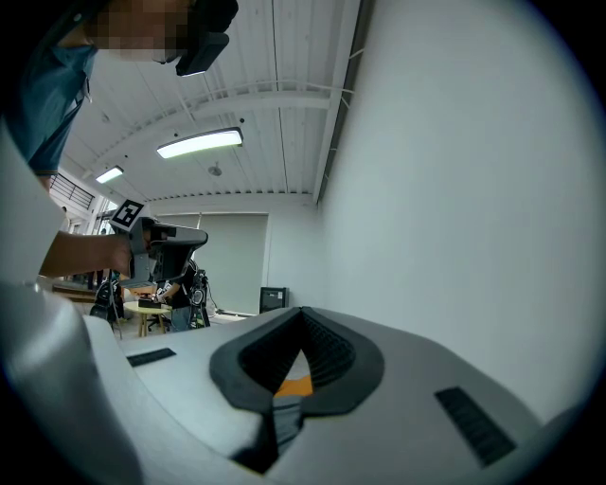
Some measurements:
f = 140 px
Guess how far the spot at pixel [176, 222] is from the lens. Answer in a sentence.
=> It's 2.71 m away.
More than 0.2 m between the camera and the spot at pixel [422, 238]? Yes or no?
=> yes
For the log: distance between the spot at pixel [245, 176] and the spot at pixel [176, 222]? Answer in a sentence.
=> It comes to 2.11 m.
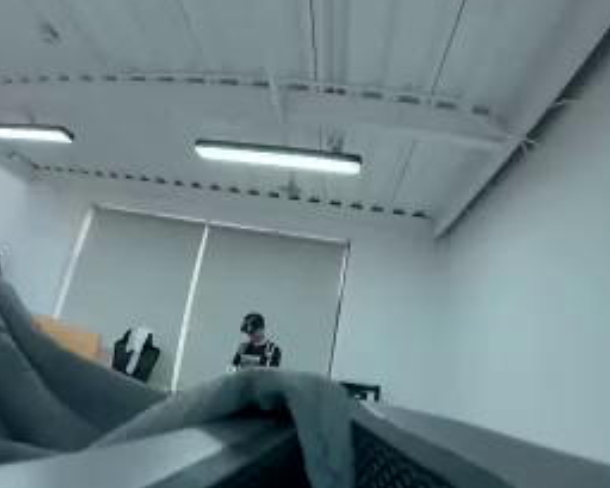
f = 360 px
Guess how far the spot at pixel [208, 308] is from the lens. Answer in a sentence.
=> It's 3.97 m away.
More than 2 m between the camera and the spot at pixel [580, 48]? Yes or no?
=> no
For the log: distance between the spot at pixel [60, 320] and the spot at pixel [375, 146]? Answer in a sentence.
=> It comes to 4.21 m.
